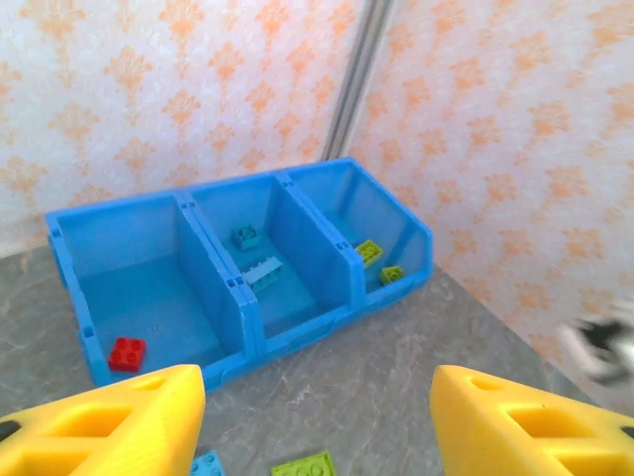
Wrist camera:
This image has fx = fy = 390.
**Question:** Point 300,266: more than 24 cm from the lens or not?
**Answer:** yes

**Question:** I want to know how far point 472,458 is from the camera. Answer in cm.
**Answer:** 7.3 cm

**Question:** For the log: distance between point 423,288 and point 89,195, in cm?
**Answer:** 53.8 cm

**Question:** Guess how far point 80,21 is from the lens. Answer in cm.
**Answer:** 42.9 cm

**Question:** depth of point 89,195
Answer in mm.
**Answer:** 566 mm

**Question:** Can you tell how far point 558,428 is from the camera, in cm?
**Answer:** 7.0 cm

